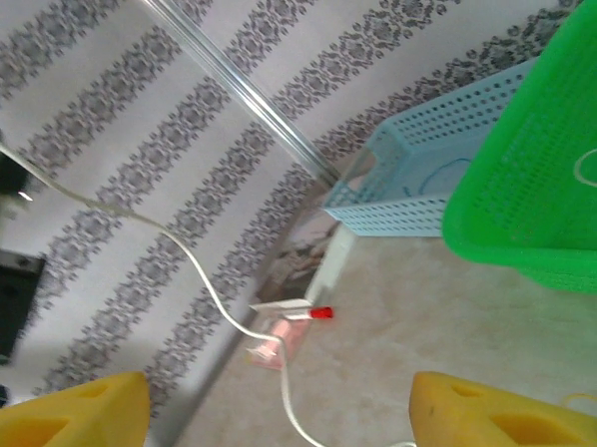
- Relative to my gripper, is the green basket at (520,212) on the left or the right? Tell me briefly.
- I'd say right.
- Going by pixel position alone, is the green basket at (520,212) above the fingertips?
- Yes.
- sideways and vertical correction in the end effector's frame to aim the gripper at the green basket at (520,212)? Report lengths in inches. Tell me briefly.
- Move the gripper 9.1 inches right and 2.4 inches down.
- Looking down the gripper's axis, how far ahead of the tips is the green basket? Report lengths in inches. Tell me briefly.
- Looks like 10.9 inches.
